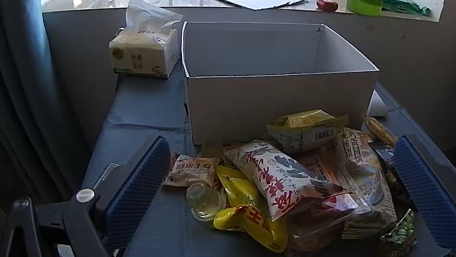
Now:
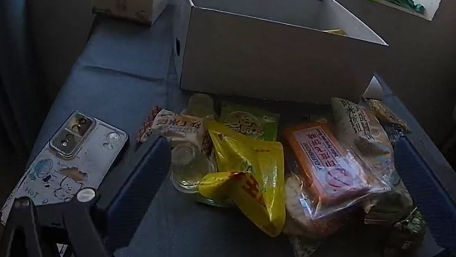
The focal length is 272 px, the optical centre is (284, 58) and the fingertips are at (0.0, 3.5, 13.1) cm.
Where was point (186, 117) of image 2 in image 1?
[199, 160]
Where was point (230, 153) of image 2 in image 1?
[236, 191]
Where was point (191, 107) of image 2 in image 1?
[204, 151]
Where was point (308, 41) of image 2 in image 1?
[299, 85]
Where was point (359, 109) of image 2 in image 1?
[352, 133]
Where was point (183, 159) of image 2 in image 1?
[197, 194]
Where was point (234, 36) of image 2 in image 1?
[230, 90]
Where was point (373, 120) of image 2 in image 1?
[365, 143]
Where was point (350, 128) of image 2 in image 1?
[342, 153]
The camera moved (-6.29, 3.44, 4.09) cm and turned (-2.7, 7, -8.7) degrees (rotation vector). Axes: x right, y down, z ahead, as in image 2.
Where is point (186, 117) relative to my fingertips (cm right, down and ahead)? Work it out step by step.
Match in image 1: (199, 160)
Lens distortion: too large to triangulate
Estimated depth ≈ 28.0 cm
Right of the camera ≈ -10.8 cm
Down from the camera ≈ 6.5 cm
Offset = (right, down, depth) − fingertips = (-10.8, 6.5, 28.0) − (0.0, 3.5, 13.1) = (-10.8, 3.0, 14.9) cm
Between the fingers? no
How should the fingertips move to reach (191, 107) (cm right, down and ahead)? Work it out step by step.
Match in image 1: (204, 151)
Lens distortion: too large to triangulate
Estimated depth ≈ 29.2 cm
Right of the camera ≈ -10.4 cm
Down from the camera ≈ 5.6 cm
Offset = (right, down, depth) − fingertips = (-10.4, 5.6, 29.2) − (0.0, 3.5, 13.1) = (-10.4, 2.1, 16.1) cm
Between the fingers? no
